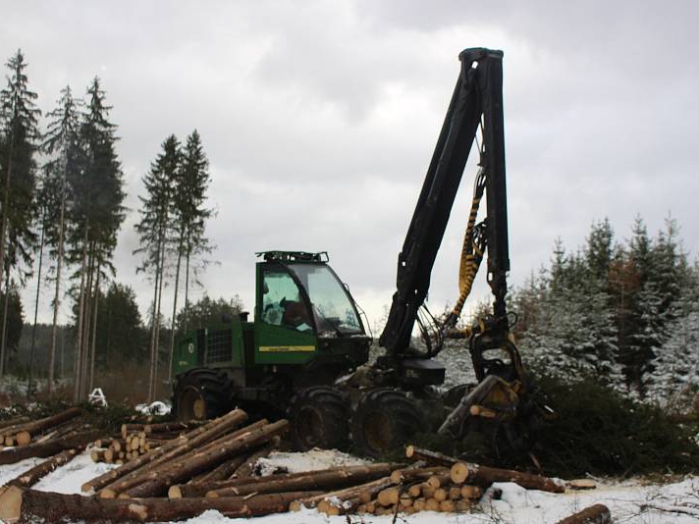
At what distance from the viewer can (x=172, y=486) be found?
7849 millimetres

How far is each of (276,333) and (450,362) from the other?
440 inches

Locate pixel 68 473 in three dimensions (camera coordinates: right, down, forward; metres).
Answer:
(-3.82, 2.88, 10.33)

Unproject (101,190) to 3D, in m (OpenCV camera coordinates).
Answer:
(-10.78, -3.10, 33.08)

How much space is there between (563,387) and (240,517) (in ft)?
14.9

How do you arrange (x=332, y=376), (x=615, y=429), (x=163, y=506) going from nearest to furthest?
(x=163, y=506)
(x=615, y=429)
(x=332, y=376)

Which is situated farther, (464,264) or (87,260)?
(87,260)

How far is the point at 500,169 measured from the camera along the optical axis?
30.6ft

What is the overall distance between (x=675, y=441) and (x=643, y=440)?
1.33 feet

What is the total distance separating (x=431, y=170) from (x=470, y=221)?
1215mm

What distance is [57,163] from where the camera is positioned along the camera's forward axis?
31673 millimetres

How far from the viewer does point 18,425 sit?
12.8 m

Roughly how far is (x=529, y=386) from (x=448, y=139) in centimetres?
338

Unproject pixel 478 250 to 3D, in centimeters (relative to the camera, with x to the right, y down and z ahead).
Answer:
(162, -14, 960)

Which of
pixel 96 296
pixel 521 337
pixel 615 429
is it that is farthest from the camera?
pixel 96 296

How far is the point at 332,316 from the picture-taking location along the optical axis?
12.2 meters

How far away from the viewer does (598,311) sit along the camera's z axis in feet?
106

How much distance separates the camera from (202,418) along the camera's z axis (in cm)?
1284

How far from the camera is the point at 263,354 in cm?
1252

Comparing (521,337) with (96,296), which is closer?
(521,337)

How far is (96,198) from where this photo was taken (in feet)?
109

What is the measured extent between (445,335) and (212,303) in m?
57.8

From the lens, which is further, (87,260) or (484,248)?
(87,260)
